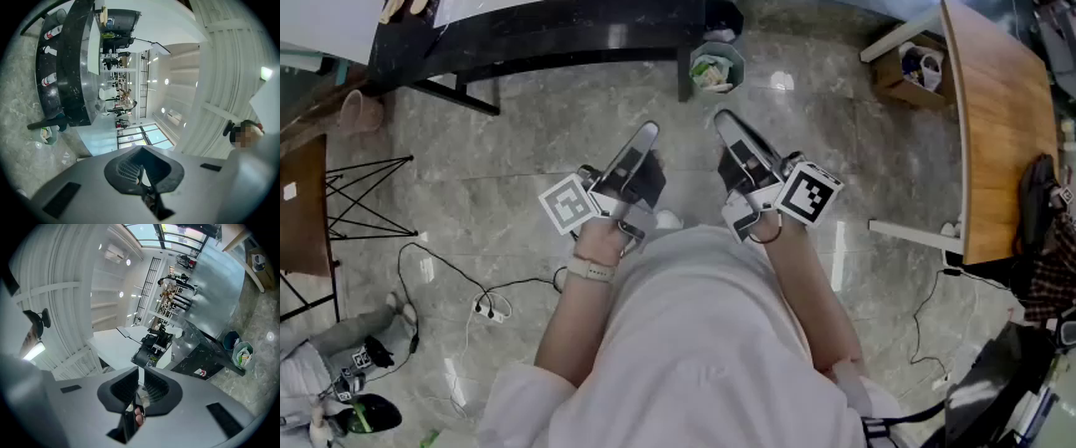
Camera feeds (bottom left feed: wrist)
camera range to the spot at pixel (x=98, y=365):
2.92 m
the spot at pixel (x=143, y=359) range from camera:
2.02 m
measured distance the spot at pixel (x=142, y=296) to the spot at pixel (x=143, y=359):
6.46 m
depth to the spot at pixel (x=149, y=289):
5.71 m
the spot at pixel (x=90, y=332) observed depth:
1.80 m
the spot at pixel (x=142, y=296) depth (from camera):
6.41 m
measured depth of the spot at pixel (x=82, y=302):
1.21 m
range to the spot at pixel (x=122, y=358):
1.71 m
